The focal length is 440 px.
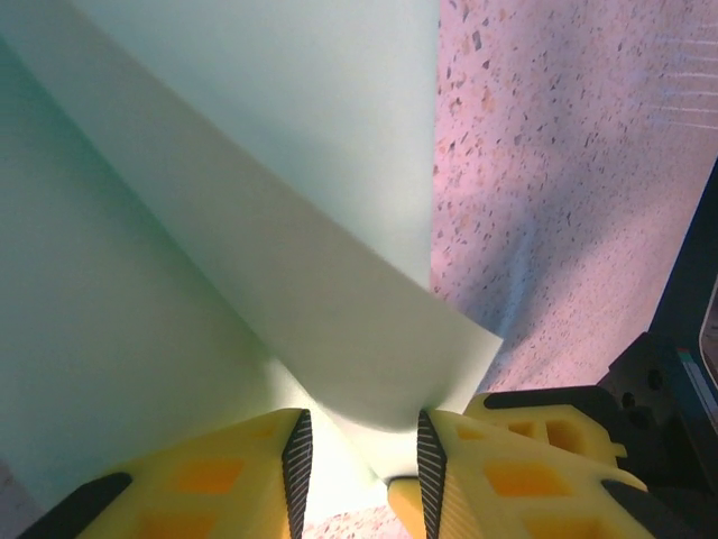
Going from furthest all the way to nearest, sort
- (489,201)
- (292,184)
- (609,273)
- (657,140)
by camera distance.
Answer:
1. (609,273)
2. (657,140)
3. (489,201)
4. (292,184)

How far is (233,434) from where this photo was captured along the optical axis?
76 millimetres

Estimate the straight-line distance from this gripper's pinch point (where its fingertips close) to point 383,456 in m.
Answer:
0.039

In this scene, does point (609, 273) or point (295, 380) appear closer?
point (295, 380)

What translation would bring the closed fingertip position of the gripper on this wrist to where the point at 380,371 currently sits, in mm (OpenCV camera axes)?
(4, -11, 4)

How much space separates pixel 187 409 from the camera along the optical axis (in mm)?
81

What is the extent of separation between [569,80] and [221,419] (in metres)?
0.150

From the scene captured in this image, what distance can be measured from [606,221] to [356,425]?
199 mm

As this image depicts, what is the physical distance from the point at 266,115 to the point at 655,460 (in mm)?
137

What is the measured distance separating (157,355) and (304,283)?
0.028 meters

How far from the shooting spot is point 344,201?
3.63 inches

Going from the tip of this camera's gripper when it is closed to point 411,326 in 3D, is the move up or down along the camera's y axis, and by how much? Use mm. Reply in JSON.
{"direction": "up", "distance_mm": 22}

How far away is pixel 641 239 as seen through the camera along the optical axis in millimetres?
319

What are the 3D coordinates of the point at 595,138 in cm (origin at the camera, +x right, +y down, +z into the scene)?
(10.0, -5.5, 18.3)

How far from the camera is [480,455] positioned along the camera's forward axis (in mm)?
68

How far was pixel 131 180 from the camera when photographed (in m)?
0.061

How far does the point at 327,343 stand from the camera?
8.8 centimetres

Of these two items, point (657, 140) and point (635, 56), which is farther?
point (657, 140)

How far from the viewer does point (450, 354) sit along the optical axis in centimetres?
10.2

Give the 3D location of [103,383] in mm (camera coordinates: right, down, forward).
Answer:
(-40, 18, 68)

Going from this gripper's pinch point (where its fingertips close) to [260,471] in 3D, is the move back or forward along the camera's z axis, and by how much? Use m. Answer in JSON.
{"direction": "back", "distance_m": 0.030}

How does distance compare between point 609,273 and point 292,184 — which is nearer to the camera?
point 292,184

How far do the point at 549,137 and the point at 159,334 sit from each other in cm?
13.9

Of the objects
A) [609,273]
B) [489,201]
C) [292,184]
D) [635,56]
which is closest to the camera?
[292,184]

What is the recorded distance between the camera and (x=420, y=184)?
4.28 inches

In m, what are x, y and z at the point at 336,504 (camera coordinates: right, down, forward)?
(-0.007, 0.072, 0.133)

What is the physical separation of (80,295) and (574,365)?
31.4 cm
